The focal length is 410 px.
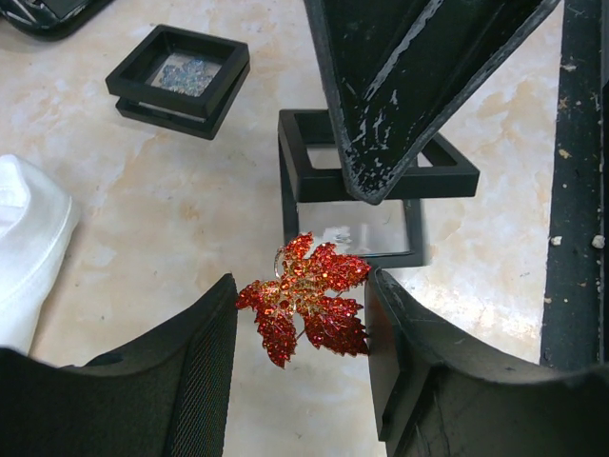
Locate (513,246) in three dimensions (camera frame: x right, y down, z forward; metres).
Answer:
(0.121, 0.010, 0.235)

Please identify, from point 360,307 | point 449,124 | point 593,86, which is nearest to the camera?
point 360,307

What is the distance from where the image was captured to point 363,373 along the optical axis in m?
0.207

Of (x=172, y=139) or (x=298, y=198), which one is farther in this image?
(x=172, y=139)

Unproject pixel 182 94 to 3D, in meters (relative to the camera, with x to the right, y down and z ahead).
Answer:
(-0.074, -0.081, 0.250)

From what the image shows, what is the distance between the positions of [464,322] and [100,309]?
0.644ft

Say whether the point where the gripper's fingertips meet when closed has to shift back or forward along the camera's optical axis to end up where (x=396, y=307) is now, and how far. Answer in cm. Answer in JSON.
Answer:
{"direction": "back", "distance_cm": 4.1}

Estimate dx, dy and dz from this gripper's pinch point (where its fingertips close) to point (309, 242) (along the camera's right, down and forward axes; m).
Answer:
(0.001, -0.014, -0.002)

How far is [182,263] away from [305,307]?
0.393 ft

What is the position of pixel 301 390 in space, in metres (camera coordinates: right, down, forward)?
(-0.002, 0.081, 0.204)

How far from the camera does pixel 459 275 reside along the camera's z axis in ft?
0.750

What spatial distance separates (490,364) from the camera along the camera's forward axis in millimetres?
68

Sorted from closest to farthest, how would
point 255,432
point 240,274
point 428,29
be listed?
point 428,29
point 255,432
point 240,274

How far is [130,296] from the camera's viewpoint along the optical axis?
0.226 meters

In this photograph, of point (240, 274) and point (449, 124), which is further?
point (449, 124)

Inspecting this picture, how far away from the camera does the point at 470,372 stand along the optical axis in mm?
60

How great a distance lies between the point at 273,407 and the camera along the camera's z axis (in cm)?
20.1

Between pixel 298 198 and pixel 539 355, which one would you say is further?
pixel 539 355

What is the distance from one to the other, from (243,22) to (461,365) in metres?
0.318

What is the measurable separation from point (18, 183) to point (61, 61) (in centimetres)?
14.4

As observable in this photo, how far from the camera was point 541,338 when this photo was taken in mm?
228

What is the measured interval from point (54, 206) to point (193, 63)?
0.134m

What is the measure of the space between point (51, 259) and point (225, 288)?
0.458ft

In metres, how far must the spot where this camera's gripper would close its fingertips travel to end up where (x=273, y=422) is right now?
0.090

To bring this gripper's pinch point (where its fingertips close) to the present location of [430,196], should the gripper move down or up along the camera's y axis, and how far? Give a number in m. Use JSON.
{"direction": "up", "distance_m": 0.031}

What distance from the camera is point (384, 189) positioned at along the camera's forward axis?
13.6 cm

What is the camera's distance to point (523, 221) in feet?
0.792
